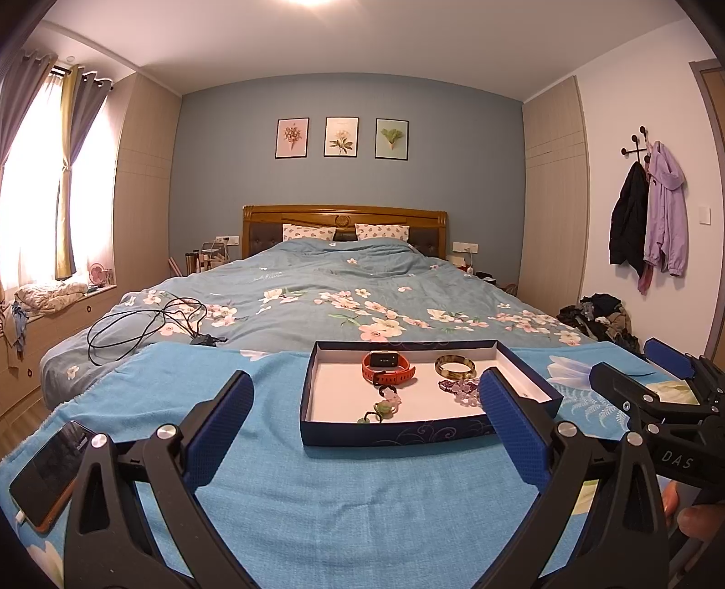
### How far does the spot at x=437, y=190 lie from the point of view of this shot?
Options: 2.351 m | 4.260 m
2.351 m

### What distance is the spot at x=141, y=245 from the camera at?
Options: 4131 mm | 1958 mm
1958 mm

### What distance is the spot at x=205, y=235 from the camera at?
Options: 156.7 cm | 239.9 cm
239.9 cm

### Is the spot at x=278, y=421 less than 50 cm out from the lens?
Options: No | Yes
Yes

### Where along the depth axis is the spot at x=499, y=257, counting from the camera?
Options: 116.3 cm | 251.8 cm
251.8 cm

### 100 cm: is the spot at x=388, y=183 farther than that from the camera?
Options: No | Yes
Yes

